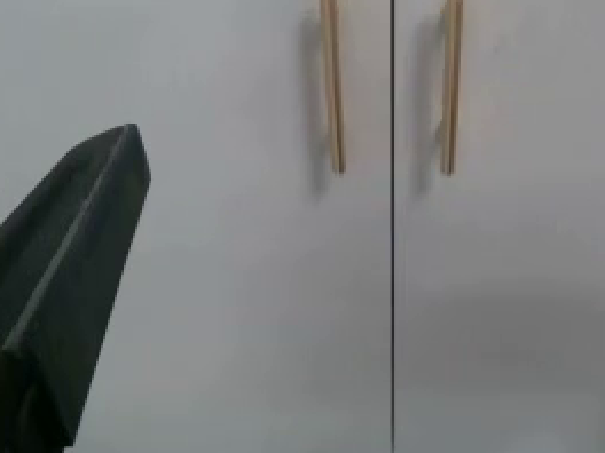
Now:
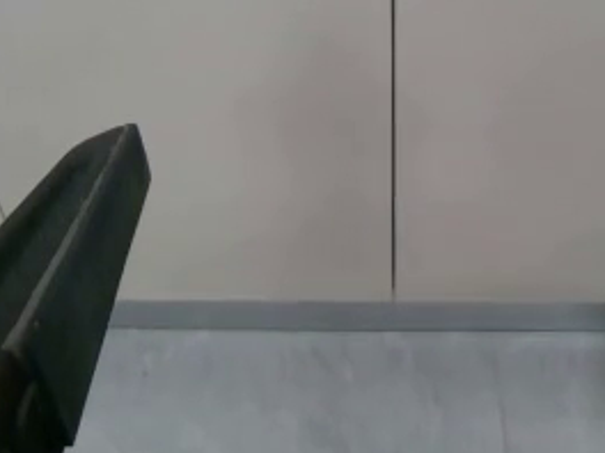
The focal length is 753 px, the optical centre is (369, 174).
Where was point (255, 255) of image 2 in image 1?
[259, 422]
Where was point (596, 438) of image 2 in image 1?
out of view
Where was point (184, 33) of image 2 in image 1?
[191, 256]
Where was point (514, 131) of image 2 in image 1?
[510, 333]
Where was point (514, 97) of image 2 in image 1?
[510, 306]
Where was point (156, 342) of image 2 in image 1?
out of view
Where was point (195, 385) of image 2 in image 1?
out of view
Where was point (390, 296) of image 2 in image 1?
out of view
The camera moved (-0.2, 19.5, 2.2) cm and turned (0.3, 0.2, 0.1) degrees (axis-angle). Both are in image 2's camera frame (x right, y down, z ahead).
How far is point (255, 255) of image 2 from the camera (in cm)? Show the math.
In image 1: (259, 422)
Lens distortion: small
Corrected for the turn = (259, 422) rotated by (-0.3, -0.2, -0.1) degrees = (257, 427)
Parallax in y = 427 - 255 = 172 px
Pixels from centre = 427 - 174 = 253 px
Depth = (focal length × move down - pixels from centre × move ahead) / parallax = (753 × 19.5 - 253 × 2.2) / 172 = (14683.5 - 556.6) / 172 = 14126.9 / 172 = 82.1 cm
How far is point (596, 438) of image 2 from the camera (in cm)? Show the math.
In image 1: out of view, so can't triangulate
Depth by eye ≈ 85.0 cm
